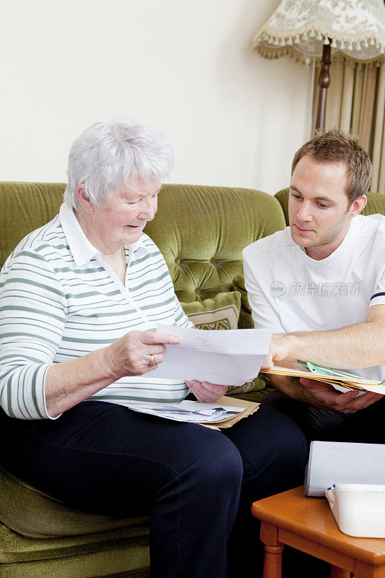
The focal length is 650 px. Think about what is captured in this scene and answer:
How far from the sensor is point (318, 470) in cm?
123

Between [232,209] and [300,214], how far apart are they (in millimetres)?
606

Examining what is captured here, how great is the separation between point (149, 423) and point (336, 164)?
0.83 metres

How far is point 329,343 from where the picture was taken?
1.52 meters

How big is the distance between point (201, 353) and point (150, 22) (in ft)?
5.94

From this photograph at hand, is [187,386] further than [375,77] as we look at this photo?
No

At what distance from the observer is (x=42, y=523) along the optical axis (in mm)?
1286

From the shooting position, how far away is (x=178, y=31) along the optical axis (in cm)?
261

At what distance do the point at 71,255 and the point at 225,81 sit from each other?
1679 millimetres

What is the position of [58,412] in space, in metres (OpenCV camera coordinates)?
(-0.25, 0.23, 1.20)

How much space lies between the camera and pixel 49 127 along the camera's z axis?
2.31 meters

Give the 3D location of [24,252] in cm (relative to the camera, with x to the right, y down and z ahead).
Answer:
(-34, -7, 132)

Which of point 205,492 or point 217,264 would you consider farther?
point 217,264

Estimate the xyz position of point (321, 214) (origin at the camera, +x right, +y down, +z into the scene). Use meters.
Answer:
(0.33, -0.19, 1.64)

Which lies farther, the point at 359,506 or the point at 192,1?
the point at 192,1

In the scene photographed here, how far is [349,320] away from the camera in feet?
5.65

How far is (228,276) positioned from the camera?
218cm

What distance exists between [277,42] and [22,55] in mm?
1021

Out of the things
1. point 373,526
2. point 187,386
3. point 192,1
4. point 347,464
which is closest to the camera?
point 373,526

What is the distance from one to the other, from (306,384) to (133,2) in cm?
169

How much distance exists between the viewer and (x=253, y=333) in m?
1.12

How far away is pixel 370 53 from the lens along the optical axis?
2.80m

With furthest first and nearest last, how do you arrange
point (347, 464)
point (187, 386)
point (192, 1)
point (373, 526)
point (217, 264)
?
1. point (192, 1)
2. point (217, 264)
3. point (187, 386)
4. point (347, 464)
5. point (373, 526)
